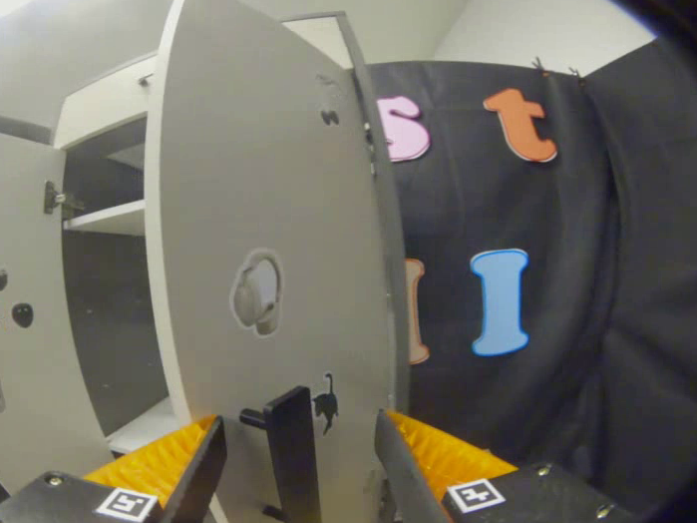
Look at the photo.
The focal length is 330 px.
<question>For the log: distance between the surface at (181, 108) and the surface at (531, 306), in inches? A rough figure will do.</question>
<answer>31 in</answer>
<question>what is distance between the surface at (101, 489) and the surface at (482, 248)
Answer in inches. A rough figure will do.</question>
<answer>31 in</answer>
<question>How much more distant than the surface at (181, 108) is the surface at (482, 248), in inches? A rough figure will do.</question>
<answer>23 in</answer>
